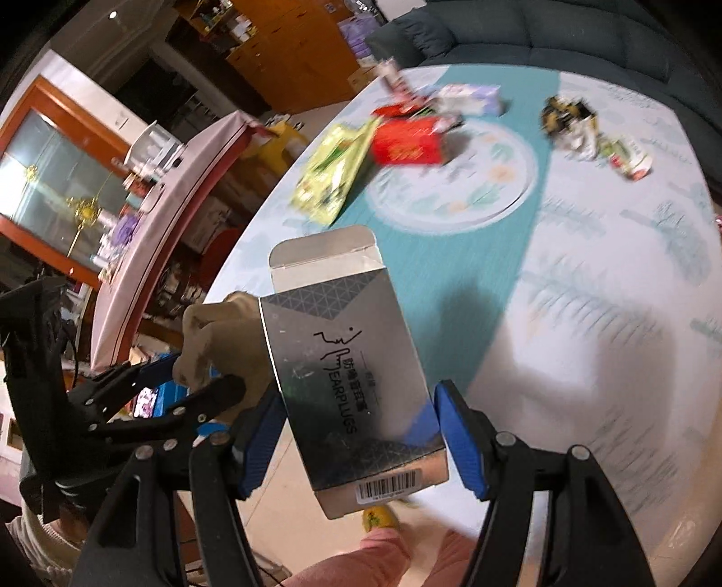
(1) Who's farther from the camera here, point x=469, y=182 or the silver earplug box @ x=348, y=375?
(A) the silver earplug box @ x=348, y=375 (B) point x=469, y=182
Solution: B
(2) Who's farther from the camera here, point x=404, y=288 or point x=145, y=410?
(A) point x=404, y=288 (B) point x=145, y=410
Solution: B
(3) Who's farther from the camera here, point x=531, y=215 or point x=171, y=309?
(A) point x=531, y=215 (B) point x=171, y=309
Solution: B
(4) Who's farther from the camera here, point x=383, y=218 or point x=414, y=305?
(A) point x=414, y=305 (B) point x=383, y=218
Solution: B
